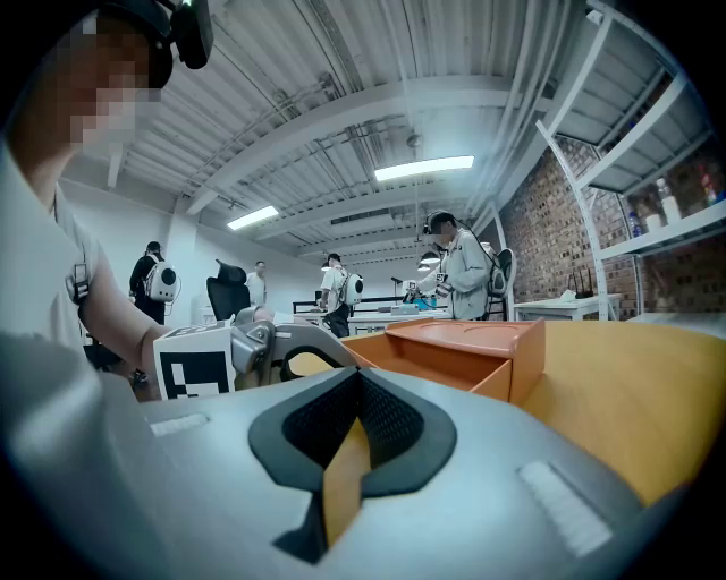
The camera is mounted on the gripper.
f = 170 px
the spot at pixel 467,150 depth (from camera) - 1.85 meters
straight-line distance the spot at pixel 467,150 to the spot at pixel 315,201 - 2.95 meters
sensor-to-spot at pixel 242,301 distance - 1.12 meters
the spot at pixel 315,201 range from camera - 3.37 meters
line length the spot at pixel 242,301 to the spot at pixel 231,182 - 2.22 meters
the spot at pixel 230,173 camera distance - 1.84 meters
